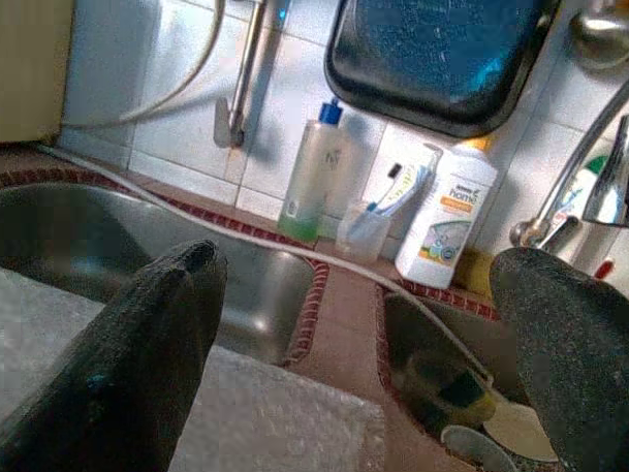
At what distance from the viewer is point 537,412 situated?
83 mm

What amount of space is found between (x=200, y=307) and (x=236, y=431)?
0.152 m

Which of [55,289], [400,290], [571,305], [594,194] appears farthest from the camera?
[400,290]

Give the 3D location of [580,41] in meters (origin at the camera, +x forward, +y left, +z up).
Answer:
(0.537, -0.347, 0.253)

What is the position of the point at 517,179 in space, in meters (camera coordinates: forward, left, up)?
(0.614, -0.301, 0.085)

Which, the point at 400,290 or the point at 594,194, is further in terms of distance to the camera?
the point at 400,290

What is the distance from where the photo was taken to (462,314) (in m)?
0.586

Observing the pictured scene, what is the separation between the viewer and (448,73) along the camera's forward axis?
517 mm

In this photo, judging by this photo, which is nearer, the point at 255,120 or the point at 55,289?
the point at 55,289

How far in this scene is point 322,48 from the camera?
0.607m

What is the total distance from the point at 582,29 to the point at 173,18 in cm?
56.5

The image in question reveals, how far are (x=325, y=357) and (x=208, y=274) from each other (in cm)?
27.8

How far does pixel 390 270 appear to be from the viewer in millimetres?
613

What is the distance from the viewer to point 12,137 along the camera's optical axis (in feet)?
1.864

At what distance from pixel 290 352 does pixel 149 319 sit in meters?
0.294

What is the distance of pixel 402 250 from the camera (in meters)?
0.614

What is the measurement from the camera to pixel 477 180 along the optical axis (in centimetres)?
55.1

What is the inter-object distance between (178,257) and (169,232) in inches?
21.97

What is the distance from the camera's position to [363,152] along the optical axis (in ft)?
2.073

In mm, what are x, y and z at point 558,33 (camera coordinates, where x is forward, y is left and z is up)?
(562, -332, 276)

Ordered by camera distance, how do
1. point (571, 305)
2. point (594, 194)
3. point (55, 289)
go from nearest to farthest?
1. point (571, 305)
2. point (55, 289)
3. point (594, 194)

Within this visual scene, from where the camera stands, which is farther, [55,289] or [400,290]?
[400,290]

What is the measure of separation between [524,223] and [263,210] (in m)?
0.403
